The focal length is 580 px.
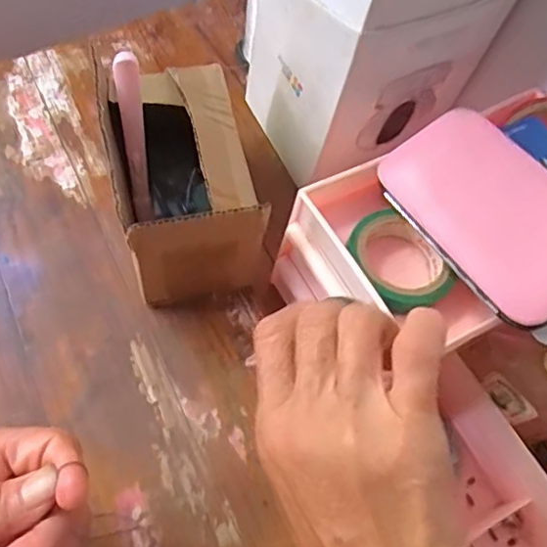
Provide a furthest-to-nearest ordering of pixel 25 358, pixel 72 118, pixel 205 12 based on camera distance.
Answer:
pixel 205 12
pixel 72 118
pixel 25 358

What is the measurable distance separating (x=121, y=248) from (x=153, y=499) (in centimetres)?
16.3

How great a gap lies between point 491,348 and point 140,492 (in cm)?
21.4

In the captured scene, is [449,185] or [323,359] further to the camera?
[449,185]

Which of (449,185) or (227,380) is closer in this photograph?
(449,185)

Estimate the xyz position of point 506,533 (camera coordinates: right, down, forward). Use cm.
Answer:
(12.7, 14.3, 36.4)

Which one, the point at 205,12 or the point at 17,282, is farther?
the point at 205,12

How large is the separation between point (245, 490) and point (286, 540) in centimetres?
3.3

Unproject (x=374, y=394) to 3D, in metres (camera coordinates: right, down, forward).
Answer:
(0.037, 0.045, 0.233)

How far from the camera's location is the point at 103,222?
405mm

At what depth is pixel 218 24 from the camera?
514 millimetres

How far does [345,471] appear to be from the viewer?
0.23 meters

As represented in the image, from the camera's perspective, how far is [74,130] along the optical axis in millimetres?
445

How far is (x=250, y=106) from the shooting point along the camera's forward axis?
46.5cm

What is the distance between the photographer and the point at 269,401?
0.26 metres

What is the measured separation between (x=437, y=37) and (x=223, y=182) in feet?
0.47

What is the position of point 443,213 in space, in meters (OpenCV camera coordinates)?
(0.082, -0.031, 0.299)

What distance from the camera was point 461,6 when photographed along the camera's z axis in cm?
31.0

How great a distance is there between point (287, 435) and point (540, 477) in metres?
0.19

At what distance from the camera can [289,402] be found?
25.2cm

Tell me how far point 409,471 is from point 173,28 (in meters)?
0.43

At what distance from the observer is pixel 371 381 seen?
0.24 m

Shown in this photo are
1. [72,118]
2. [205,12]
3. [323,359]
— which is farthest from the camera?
[205,12]
